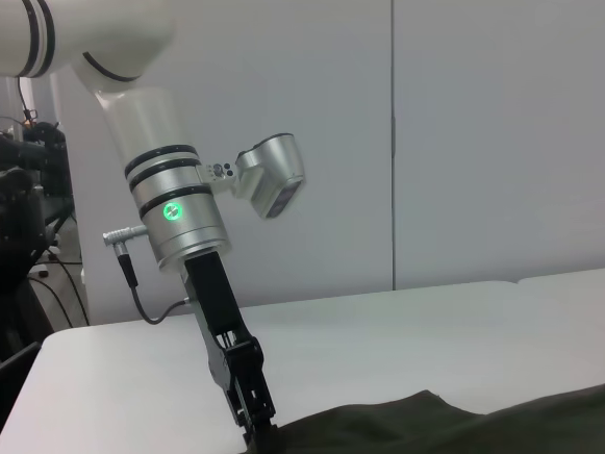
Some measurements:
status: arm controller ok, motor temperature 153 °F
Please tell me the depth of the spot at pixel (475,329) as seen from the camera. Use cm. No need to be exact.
70
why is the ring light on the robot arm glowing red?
it's not red, the light on the arm is glowing green.
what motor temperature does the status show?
the motor temperature is 153 °F.
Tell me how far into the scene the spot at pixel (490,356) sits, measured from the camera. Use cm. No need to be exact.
63
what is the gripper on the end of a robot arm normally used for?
grabbing and holding things
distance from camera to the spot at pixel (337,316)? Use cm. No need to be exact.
76
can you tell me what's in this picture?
a white and silver robot arm with a black gripper reaches down to a dark piece of fabric on a white table, with a pale grey wall behind.
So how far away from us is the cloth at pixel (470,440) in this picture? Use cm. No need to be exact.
48
